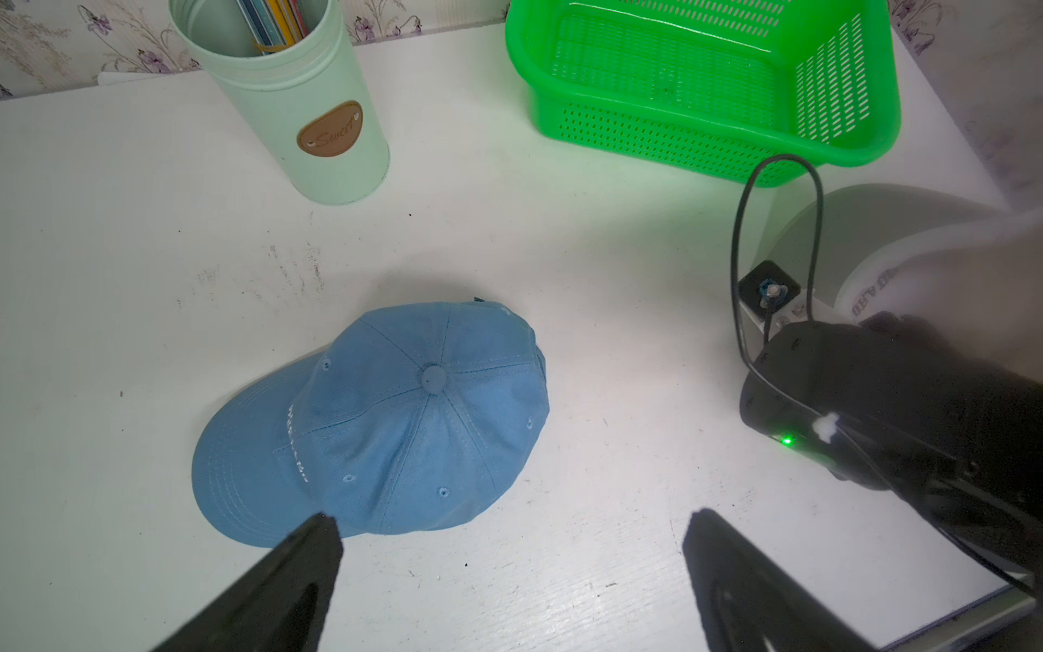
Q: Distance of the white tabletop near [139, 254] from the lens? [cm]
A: 35.0 centimeters
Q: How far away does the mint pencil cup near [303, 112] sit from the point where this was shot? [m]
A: 0.273 meters
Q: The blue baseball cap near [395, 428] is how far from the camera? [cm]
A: 22.3 centimeters
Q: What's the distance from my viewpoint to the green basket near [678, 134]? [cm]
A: 36.0 centimeters
